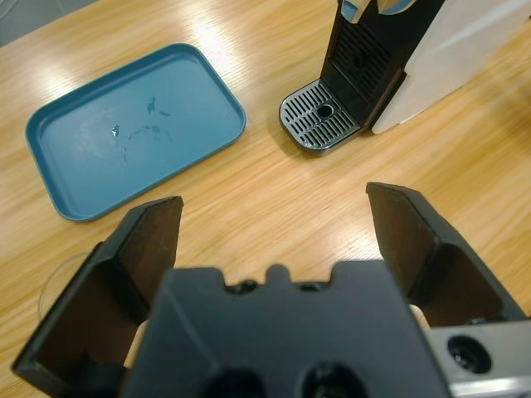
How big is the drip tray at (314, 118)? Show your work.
Physical size: about 8.4 cm
Edges: (293, 93), (337, 145)
Size in pixels = sqrt((337 - 293)^2 + (145 - 93)^2) = 68 px
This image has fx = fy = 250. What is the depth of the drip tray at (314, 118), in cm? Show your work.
Depth = focal length * physical size / size in pixels = 250 * 8.4 / 68 = 30.9 cm
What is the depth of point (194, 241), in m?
0.27
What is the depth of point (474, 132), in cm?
32.0
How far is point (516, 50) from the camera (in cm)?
36.5
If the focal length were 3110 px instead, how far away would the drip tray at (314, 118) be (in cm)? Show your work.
Depth = focal length * physical size / size in pixels = 3110 * 8.4 / 68 = 384.2 cm
